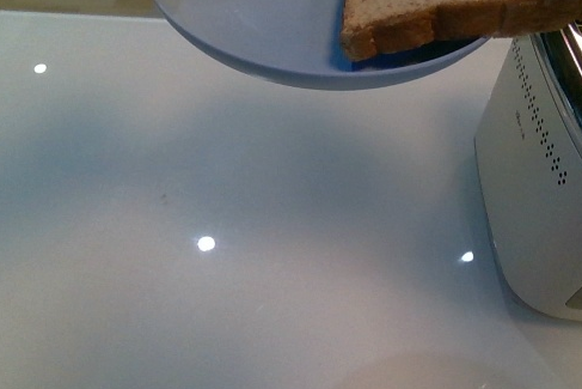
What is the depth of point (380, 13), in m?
0.21
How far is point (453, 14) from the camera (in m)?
0.20
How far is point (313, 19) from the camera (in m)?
0.25
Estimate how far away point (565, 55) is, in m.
0.37
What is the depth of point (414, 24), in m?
0.21
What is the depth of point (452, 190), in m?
0.53
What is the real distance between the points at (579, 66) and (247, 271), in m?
0.33
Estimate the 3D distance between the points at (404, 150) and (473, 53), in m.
0.36
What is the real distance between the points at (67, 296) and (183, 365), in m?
0.14
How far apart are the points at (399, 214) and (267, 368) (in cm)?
24.3
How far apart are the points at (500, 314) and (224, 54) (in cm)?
35.8
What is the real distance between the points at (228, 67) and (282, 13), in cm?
5.9
